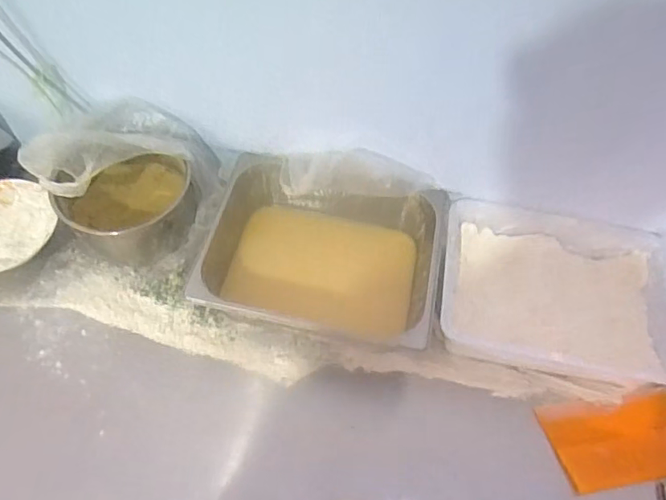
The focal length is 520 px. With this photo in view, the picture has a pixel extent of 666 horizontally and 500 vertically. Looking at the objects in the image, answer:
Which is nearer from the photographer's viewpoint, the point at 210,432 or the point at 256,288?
the point at 210,432

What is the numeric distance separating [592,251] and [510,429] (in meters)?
0.296

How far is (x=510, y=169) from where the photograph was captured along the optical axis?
0.801 metres

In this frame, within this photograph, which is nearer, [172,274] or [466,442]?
[466,442]

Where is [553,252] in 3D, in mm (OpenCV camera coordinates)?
(334, 4, 799)

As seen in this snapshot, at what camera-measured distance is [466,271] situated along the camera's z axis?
792mm

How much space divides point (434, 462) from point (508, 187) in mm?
415

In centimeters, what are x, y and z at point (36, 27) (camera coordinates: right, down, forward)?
(-40.8, -30.5, 71.1)

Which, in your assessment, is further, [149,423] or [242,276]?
[242,276]

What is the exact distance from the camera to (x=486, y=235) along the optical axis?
0.805 meters

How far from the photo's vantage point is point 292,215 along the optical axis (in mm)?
879

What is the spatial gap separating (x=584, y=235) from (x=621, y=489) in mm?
347

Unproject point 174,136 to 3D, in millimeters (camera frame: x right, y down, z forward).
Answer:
(-230, -165, 757)

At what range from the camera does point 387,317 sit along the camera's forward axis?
2.505ft

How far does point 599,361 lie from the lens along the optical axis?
0.735 metres

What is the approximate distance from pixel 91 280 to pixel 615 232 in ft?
2.591

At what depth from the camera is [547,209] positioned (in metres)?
0.801

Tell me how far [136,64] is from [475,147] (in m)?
0.542

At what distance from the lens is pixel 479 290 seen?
2.543 ft

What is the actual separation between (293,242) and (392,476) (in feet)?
1.250

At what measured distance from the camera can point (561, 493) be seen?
0.658m
